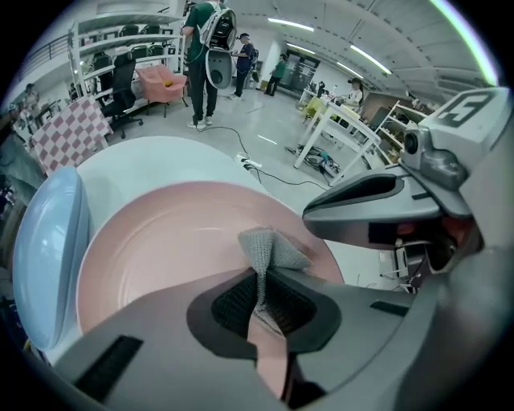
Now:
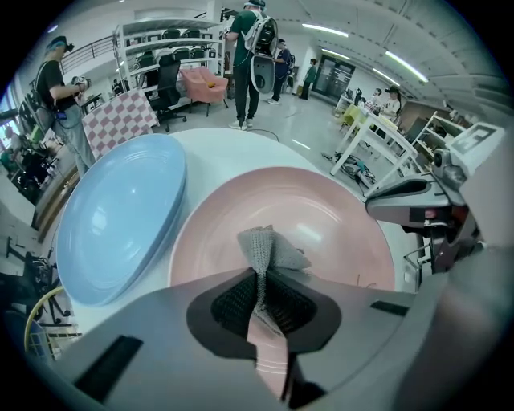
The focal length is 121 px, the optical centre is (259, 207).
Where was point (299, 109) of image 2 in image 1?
[263, 104]
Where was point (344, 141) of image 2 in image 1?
[306, 133]
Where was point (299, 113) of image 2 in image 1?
[262, 108]
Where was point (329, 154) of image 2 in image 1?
[292, 147]
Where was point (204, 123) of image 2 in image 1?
[160, 125]
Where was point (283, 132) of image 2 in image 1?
[246, 128]
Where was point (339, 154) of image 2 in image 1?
[302, 146]
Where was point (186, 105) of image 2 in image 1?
[143, 107]
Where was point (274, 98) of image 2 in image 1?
[236, 94]
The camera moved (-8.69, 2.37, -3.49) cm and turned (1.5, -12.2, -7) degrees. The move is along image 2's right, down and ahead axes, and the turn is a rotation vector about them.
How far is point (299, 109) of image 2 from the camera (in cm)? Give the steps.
In image 1: (263, 104)
Lens distortion: too large to triangulate
Depth ≈ 248.1 cm
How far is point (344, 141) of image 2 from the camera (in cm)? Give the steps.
In image 1: (306, 133)
Lens distortion: too large to triangulate
Depth ≈ 146.9 cm
